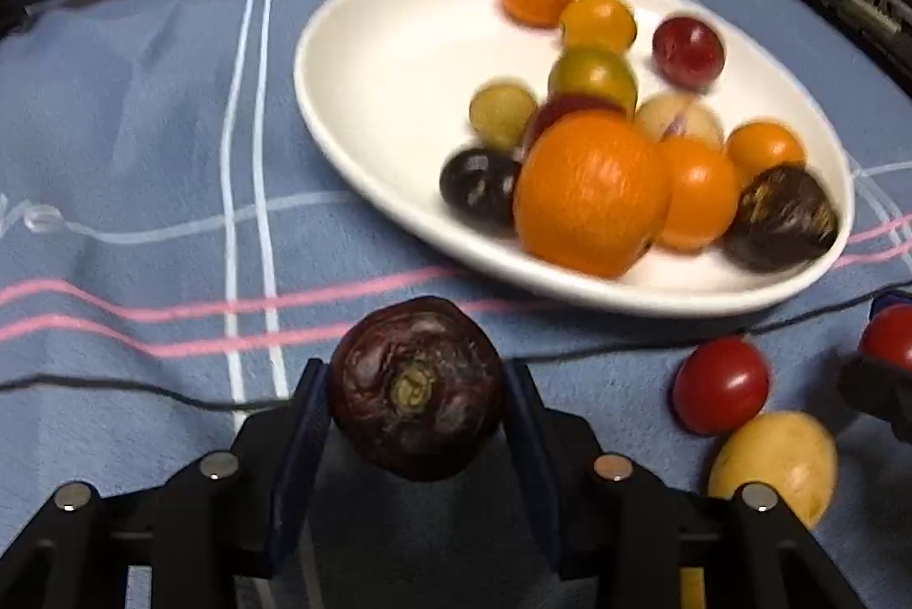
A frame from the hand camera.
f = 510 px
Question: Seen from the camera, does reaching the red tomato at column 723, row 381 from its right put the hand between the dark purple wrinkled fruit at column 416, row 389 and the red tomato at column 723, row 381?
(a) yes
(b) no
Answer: b

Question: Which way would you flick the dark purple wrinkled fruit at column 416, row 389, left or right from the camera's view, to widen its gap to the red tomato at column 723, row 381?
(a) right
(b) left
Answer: b

